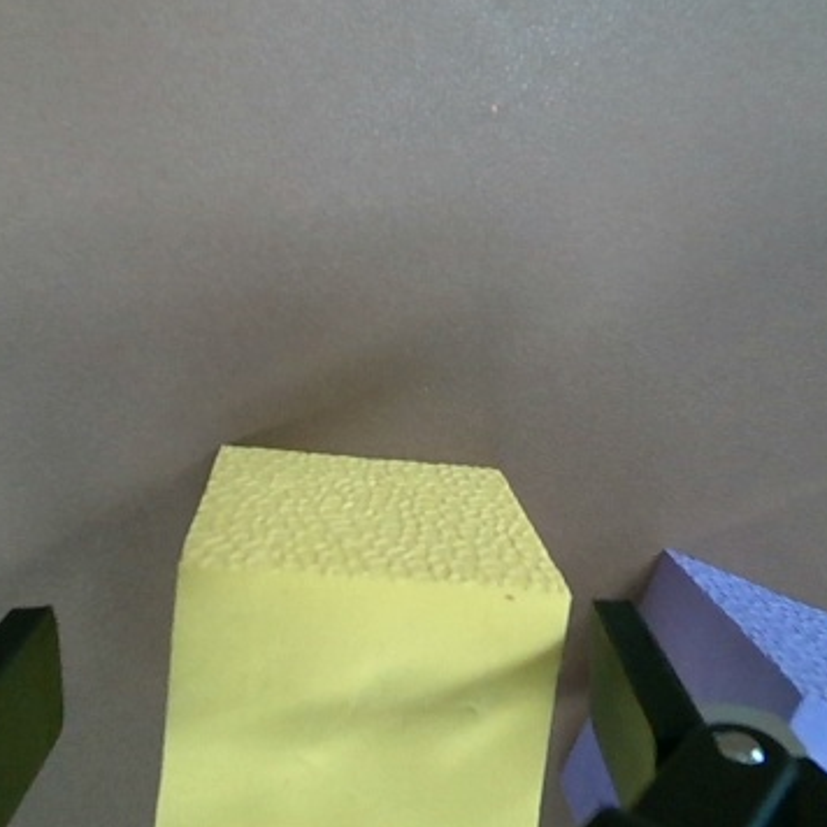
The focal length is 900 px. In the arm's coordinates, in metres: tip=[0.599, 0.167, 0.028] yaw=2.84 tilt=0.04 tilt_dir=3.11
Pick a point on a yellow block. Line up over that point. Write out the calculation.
Yellow block: pixel (370, 619)
Going straight down, the gripper lands at: (325, 619)
Gap right in the picture ~ 0.008 m
Gap up in the picture ~ 0.012 m
Picture right, in the arm's axes = (cos(yaw), sin(yaw)) = (cos(2.84), sin(2.84)) = (-0.955, 0.297)
Picture up, in the arm's axes = (-sin(yaw), cos(yaw)) = (-0.297, -0.955)
Move = gap right * picture right + gap up * picture up = 0.008 * (-0.955, 0.297) + 0.012 * (-0.297, -0.955) = (-0.011, -0.009) m
New position = tip + move = (0.599, 0.167) + (-0.011, -0.009) = (0.588, 0.158) m
Length of the move = sqrt((-0.011)**2 + (-0.009)**2) = 0.014 m
Already lined up (within 0.02 m)? 0.014 < 0.02, so yes
